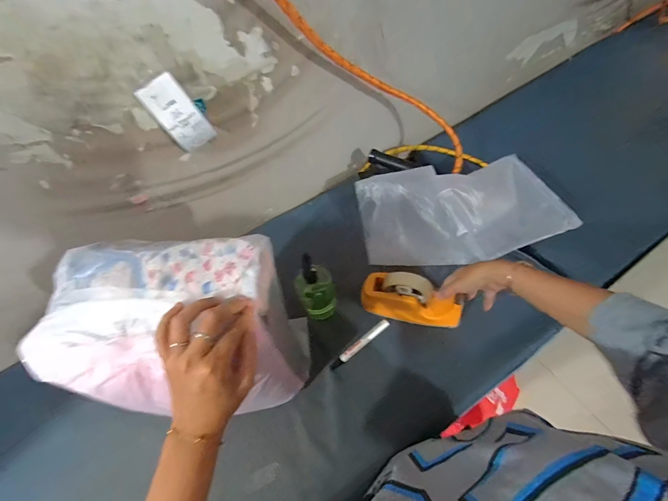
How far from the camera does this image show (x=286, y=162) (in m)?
0.735

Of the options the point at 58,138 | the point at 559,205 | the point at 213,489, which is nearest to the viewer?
the point at 58,138

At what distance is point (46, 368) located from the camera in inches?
12.64

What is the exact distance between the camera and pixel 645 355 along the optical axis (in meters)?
0.312

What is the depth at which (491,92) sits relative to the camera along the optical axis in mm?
969

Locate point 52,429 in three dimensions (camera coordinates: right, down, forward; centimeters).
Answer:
(-68.5, 43.7, 76.5)

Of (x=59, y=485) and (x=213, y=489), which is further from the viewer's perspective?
(x=59, y=485)

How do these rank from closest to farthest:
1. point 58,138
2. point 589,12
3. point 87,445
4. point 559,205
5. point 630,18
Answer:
point 58,138 → point 559,205 → point 87,445 → point 589,12 → point 630,18

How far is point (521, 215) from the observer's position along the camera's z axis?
0.729 metres

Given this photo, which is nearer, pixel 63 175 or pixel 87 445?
pixel 63 175

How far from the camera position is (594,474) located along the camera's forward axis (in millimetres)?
204

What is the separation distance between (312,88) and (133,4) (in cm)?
30.7

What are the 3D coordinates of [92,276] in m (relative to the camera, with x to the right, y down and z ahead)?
(-0.261, 0.028, 0.340)

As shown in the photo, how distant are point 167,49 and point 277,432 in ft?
2.105

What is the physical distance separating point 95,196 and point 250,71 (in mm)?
329

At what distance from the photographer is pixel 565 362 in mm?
1276

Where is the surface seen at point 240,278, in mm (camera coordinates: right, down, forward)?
(-100, 30, 338)

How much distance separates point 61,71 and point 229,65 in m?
0.216

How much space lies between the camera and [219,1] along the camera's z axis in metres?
0.426

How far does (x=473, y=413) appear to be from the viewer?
3.516 feet

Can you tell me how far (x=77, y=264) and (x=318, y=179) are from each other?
0.555m

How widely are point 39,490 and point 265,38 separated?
3.476 feet

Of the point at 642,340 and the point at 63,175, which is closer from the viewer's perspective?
the point at 642,340
